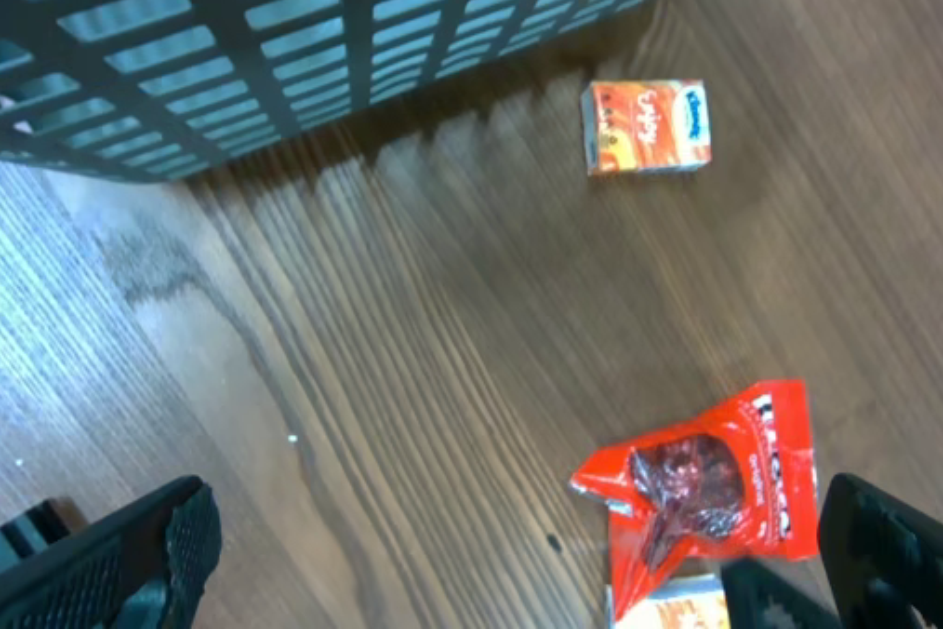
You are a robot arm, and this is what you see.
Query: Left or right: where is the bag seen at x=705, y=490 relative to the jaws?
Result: Right
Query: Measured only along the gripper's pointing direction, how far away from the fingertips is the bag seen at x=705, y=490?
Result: About 18.8 centimeters
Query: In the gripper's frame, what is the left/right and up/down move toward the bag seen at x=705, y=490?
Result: Right by 10.7 centimeters, down by 17.7 centimeters
